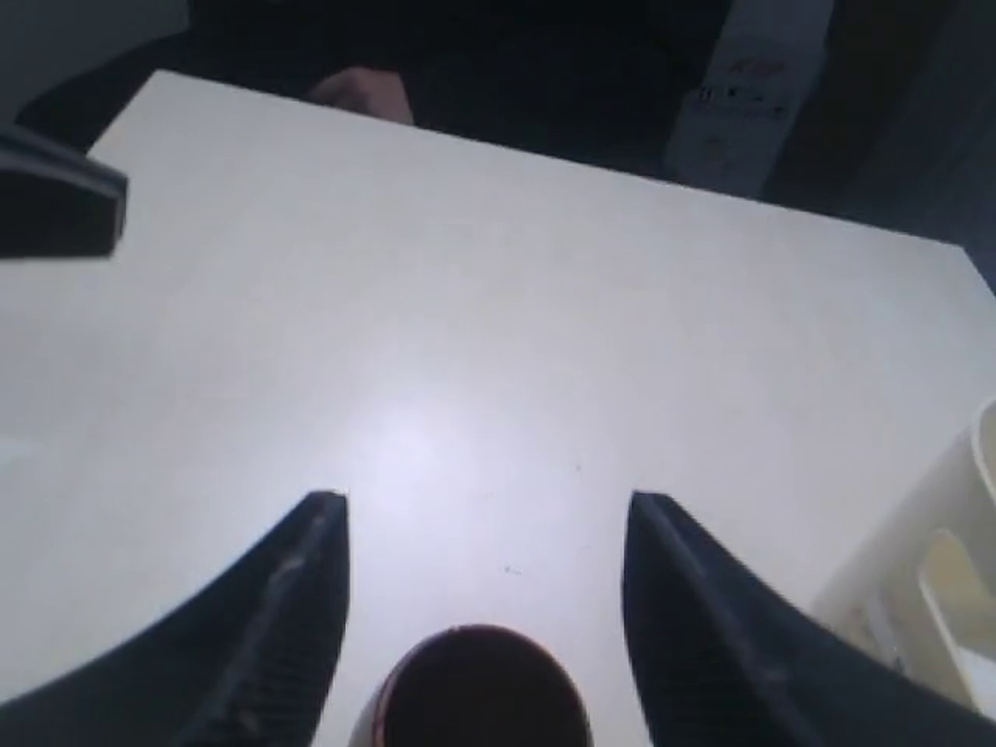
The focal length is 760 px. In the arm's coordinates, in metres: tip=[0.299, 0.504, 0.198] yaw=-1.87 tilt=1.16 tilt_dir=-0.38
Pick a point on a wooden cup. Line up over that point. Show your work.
Wooden cup: pixel (481, 694)
Going straight down, the gripper lands: below the image
Offset right in the image ≈ 0.031 m
Offset up in the image ≈ 0.042 m
Image right, in the arm's axes = (cos(yaw), sin(yaw)) = (cos(-1.87), sin(-1.87)) = (-0.295, -0.956)
Image up, in the arm's axes = (-sin(yaw), cos(yaw)) = (0.956, -0.295)
Move = offset right × image right + offset up × image up = 0.031 × (-0.295, -0.956) + 0.042 × (0.956, -0.295) = (0.031, -0.042) m
New position = tip + move = (0.299, 0.504) + (0.031, -0.042) = (0.330, 0.462) m
Length of the move = √(0.031² + (-0.042)²) = 0.052 m
Lined up to begin with (within 0.02 m)? 0.052 ≥ 0.02, so no
